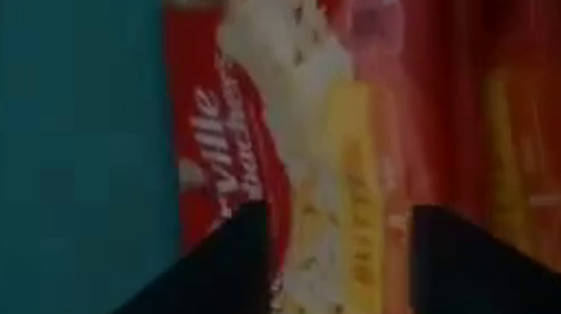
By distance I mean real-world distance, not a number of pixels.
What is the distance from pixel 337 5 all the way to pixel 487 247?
0.274 feet

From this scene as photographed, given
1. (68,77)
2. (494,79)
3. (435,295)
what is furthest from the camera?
(68,77)

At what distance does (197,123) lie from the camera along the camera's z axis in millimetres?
210

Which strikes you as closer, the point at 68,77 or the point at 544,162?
the point at 544,162

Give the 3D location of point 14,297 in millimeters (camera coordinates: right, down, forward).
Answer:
(-71, 37, 192)

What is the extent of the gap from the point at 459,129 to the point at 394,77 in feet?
0.058

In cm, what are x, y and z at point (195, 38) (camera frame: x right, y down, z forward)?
(-2.5, -3.4, 20.2)

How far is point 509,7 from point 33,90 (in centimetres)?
12.2

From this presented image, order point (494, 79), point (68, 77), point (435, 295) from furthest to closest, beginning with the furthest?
point (68, 77) > point (494, 79) > point (435, 295)

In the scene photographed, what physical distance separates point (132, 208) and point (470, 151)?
0.111 metres

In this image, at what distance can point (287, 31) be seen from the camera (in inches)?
6.67

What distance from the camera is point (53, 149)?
0.641ft

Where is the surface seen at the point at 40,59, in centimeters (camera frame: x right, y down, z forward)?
(-6.4, -2.6, 18.9)

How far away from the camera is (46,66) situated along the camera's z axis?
0.626ft

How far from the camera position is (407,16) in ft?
0.469

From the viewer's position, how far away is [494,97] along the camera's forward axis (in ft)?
0.492

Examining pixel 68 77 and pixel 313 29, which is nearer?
pixel 313 29

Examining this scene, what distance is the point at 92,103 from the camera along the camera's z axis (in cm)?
20.4

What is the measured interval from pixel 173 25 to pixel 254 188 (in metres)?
0.057

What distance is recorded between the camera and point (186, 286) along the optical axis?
0.076 m

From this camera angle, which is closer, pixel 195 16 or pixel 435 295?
pixel 435 295

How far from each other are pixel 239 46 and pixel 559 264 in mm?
94

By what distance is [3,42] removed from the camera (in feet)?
0.589
